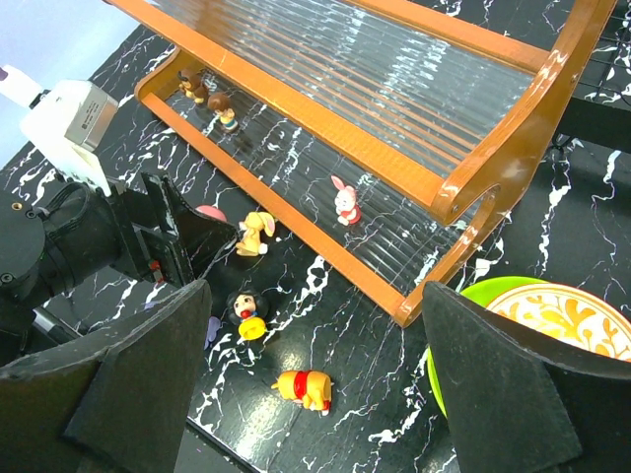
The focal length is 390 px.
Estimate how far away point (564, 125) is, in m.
0.375
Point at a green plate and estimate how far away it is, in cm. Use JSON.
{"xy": [483, 293], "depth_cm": 33.7}
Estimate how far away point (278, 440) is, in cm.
33.6
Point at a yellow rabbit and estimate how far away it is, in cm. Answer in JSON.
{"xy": [257, 222], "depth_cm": 41.6}
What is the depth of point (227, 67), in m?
0.325
